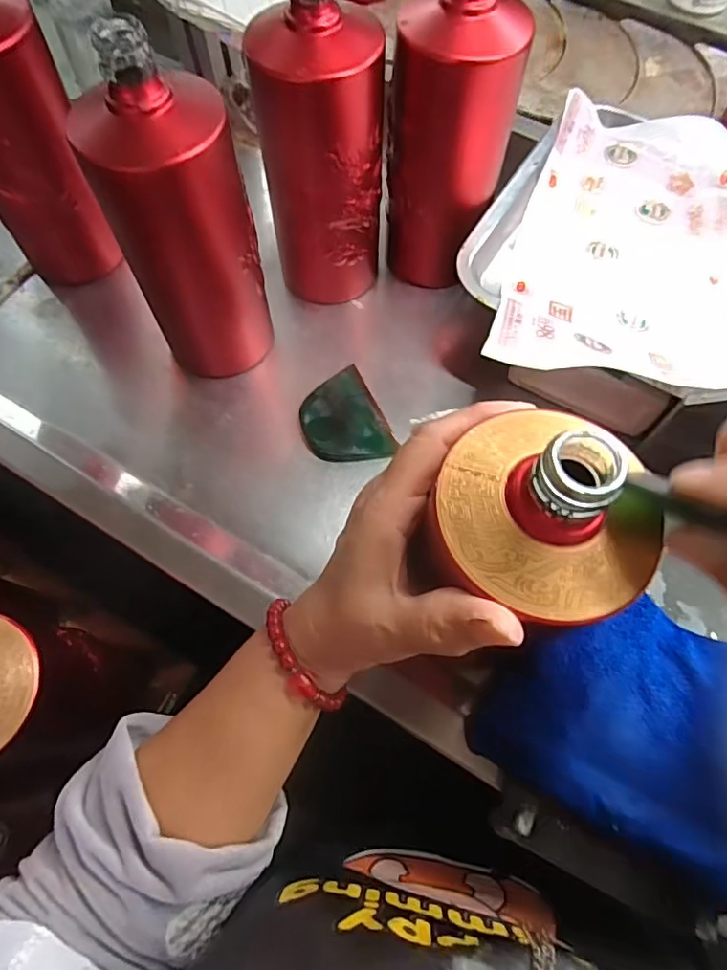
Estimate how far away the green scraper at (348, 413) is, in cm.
40.6
